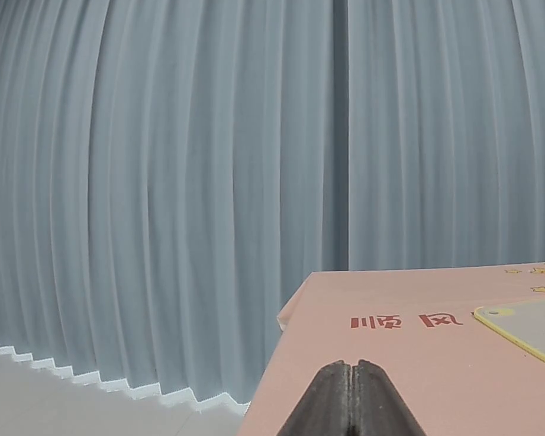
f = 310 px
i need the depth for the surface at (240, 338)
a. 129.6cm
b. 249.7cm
a. 129.6cm

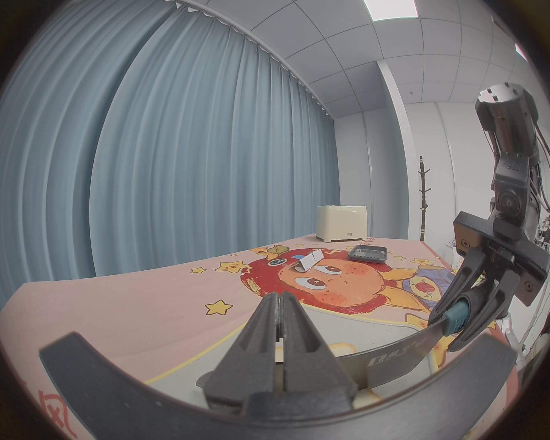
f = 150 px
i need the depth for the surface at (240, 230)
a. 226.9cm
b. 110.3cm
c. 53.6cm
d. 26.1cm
b. 110.3cm

